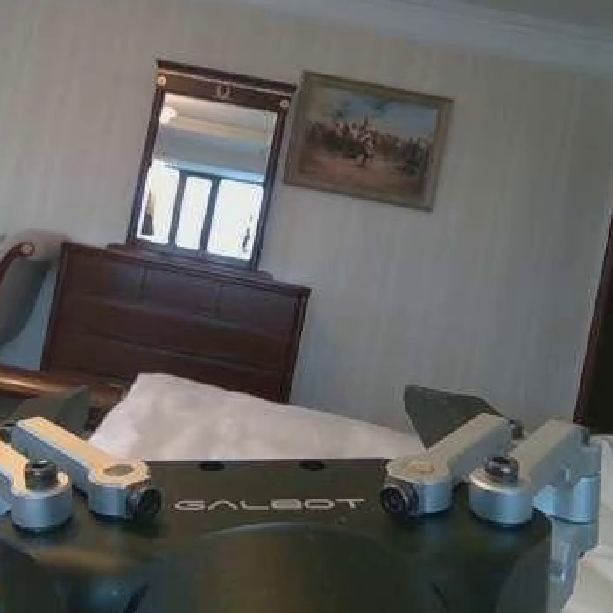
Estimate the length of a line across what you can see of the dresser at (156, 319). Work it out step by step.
Real size ≈ 112.6 cm
Endpoints: (54, 304), (298, 340)
Size in the image = √((298 − 54)² + (340 − 304)²) = 247 px
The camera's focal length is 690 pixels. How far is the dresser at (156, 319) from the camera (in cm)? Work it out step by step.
Distance = focal length × real size / size in the image = 690 × 112.6 / 247 = 314.6 cm
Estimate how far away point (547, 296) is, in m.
3.62
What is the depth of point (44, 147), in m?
3.63
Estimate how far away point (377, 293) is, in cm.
362.1
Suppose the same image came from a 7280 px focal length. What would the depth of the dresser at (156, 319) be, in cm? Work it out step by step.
Distance = focal length × real size / size in the image = 7280 × 112.6 / 247 = 3318.7 cm
